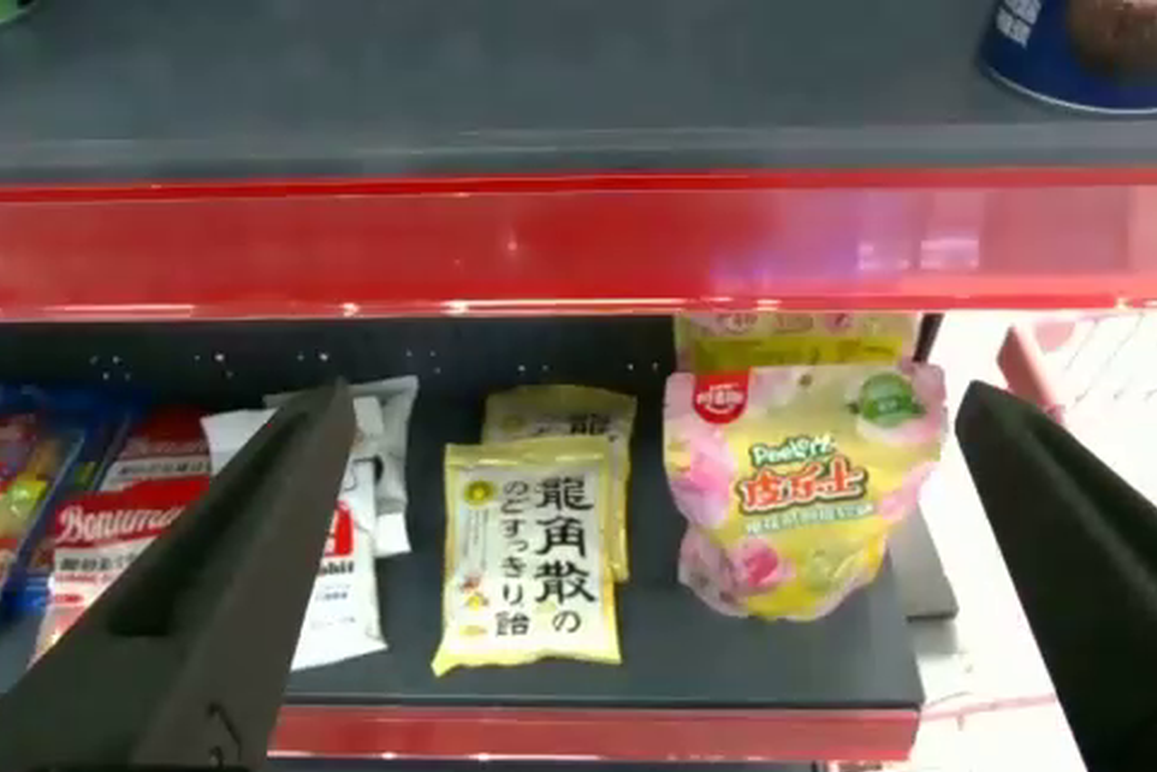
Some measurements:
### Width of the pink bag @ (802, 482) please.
152 millimeters

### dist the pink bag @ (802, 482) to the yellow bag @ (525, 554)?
211 millimeters

